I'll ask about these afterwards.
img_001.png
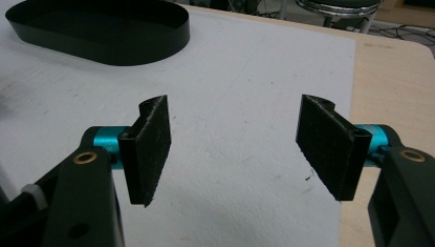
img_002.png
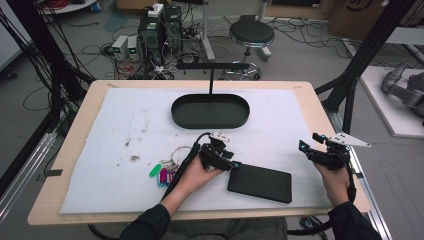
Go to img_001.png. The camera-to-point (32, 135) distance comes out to 20.1cm.
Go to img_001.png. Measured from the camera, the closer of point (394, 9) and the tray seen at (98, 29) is the tray seen at (98, 29).
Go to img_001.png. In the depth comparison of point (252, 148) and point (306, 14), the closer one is point (252, 148).
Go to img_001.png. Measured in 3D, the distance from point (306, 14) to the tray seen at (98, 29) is 214.9cm.
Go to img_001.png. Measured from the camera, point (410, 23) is 181.6cm away.
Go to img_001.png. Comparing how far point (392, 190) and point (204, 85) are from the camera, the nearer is point (392, 190).
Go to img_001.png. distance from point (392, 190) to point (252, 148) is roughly 12.7cm
